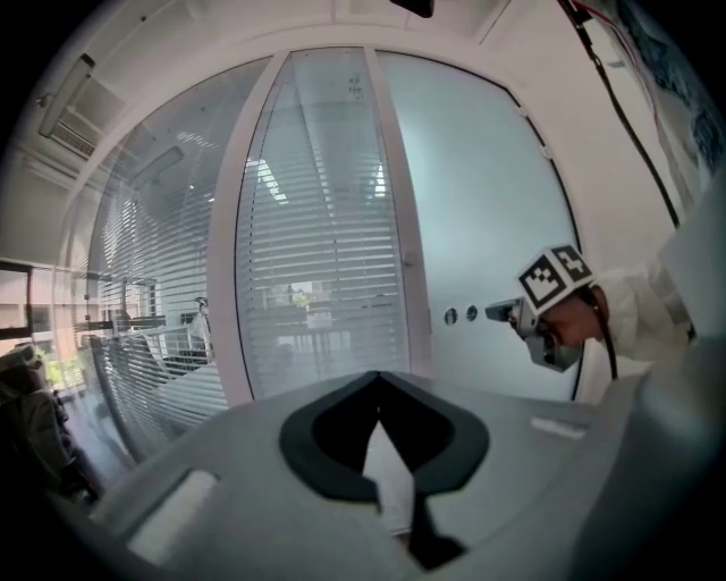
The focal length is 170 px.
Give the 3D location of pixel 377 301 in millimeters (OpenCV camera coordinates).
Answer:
(21, 29, 360)

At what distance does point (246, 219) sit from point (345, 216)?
9.15 inches

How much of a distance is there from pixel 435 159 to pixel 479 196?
0.585ft

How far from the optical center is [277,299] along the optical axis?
0.336m

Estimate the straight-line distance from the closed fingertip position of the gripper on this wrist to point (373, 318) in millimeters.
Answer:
248

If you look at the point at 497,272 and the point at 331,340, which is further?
the point at 497,272

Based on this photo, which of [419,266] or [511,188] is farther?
[511,188]

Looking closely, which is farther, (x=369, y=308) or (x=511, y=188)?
(x=511, y=188)

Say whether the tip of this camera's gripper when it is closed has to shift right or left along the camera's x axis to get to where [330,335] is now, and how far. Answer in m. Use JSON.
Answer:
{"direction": "left", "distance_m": 0.085}

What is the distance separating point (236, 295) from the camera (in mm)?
317

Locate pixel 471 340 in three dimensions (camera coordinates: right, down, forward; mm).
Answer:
(287, 148, 418)

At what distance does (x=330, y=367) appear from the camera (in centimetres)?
34.2

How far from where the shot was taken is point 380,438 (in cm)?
33.2

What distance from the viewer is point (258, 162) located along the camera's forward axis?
339 millimetres

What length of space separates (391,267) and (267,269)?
0.890ft

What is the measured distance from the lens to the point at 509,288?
43.2 cm

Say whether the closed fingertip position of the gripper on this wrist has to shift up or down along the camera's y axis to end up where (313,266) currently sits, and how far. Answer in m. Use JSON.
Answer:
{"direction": "up", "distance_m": 0.099}

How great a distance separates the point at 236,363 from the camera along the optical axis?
0.992 feet

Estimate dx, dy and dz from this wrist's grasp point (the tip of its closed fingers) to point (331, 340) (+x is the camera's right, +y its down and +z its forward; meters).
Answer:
(-0.083, 0.059, 0.236)

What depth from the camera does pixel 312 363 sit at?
13.30 inches

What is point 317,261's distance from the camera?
1.151ft

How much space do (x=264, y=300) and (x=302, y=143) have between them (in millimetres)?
414

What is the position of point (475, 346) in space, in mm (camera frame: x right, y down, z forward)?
(305, 167, 419)

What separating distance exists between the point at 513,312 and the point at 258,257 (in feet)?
1.589

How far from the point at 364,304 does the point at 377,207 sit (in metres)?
0.223
